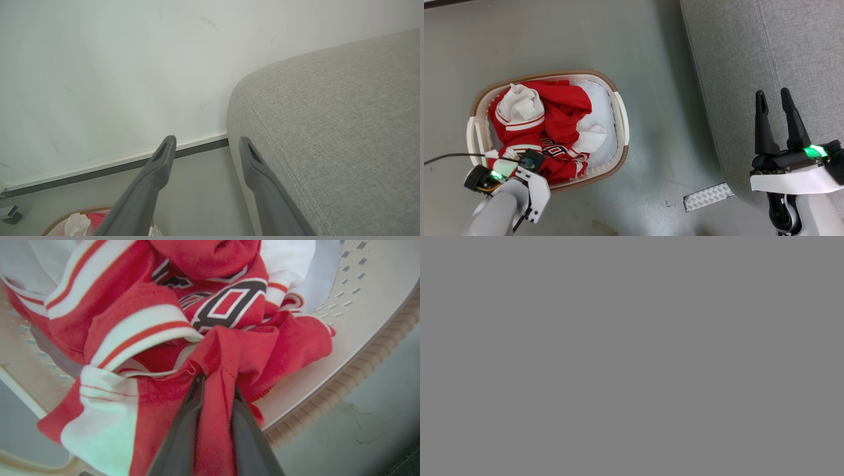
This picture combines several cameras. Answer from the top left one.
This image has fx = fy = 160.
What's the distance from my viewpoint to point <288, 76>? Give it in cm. 25.9 centimeters
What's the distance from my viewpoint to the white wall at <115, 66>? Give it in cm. 43.0 centimeters
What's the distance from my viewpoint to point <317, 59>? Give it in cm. 27.2 centimeters
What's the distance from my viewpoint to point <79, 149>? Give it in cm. 59.1 centimeters
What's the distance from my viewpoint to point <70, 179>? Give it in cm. 67.1 centimeters
